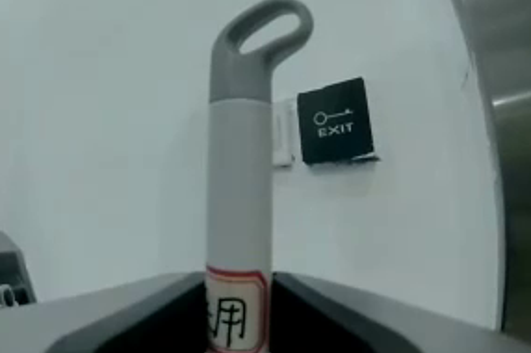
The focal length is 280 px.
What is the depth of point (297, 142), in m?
0.34
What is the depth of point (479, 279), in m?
0.21
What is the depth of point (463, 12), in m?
0.22
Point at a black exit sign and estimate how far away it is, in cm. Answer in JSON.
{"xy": [333, 119], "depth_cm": 30.4}
